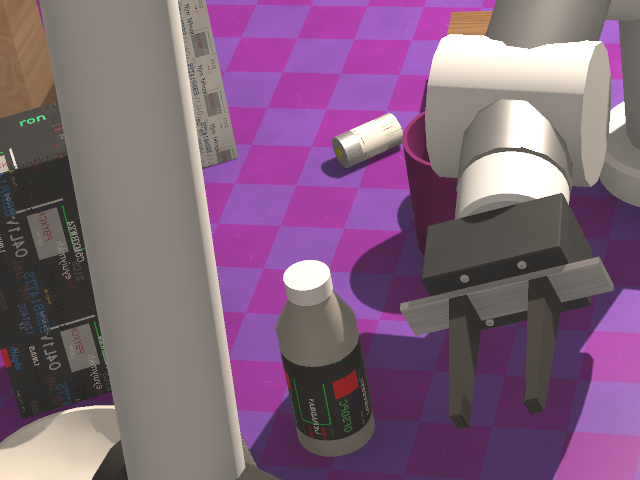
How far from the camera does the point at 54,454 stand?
147.9 cm

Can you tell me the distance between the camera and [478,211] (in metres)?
1.242

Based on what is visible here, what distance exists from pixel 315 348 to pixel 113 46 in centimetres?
44.8

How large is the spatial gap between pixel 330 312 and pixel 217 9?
0.575 m

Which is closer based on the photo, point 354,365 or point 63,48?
point 63,48

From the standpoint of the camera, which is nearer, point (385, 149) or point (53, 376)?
point (53, 376)

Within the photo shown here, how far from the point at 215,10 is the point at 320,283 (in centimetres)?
57.7

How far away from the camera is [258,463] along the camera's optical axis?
1463 mm

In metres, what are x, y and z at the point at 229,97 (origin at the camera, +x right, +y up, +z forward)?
(-0.074, 0.117, 1.802)

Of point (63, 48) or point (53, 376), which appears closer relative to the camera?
point (63, 48)

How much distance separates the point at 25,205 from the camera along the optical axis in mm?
1429

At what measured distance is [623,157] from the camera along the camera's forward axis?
160.7cm

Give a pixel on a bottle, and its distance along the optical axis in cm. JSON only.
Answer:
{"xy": [323, 363], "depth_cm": 140.7}

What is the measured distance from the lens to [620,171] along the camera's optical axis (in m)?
1.601

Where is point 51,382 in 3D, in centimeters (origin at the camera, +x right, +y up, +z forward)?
(-18.5, -9.8, 151.9)

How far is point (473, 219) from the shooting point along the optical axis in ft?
4.069

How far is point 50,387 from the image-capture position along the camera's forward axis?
4.993ft

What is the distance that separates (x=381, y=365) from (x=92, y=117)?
1.799ft
